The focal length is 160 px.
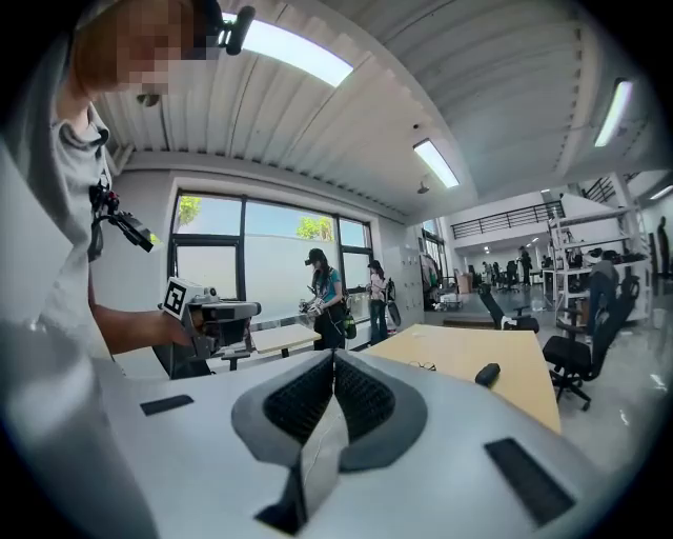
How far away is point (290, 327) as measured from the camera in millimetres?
1792

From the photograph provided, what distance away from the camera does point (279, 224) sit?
2321 mm

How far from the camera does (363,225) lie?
3434 millimetres

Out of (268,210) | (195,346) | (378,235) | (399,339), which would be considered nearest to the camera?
(195,346)

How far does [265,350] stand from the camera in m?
1.165

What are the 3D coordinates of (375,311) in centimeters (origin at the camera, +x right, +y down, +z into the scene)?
(70.1, 68.9, 270.9)

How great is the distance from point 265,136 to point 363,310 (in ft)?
10.589

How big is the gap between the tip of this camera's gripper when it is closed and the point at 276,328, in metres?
1.908

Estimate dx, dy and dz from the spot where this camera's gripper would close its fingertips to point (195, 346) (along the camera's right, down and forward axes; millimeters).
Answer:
(-247, 82, 108)

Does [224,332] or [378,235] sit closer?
[224,332]

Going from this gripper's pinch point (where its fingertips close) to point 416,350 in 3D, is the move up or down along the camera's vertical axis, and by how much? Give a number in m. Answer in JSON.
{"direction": "down", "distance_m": 0.447}

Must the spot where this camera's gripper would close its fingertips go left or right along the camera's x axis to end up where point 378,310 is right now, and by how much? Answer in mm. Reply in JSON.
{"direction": "right", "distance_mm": 741}

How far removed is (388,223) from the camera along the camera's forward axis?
3.487 meters

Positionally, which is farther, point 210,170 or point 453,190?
point 453,190

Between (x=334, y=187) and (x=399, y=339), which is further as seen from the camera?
(x=334, y=187)

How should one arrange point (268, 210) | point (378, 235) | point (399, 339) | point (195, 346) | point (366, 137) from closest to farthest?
point (195, 346), point (399, 339), point (366, 137), point (268, 210), point (378, 235)

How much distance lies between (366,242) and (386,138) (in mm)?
2134

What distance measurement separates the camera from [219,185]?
1634 millimetres

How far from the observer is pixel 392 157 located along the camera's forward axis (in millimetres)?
1854

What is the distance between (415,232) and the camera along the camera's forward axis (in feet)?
14.077

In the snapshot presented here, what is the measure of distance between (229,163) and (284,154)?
2.310 ft

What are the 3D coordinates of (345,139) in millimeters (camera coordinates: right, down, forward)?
(110, -1562, 1553)

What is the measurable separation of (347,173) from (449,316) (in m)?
3.572

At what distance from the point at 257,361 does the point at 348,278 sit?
2.069 m

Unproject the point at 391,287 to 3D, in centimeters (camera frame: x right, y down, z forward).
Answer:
(96.3, 27.6, 265.8)

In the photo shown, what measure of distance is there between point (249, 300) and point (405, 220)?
3.958 m

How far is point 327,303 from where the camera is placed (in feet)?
5.709
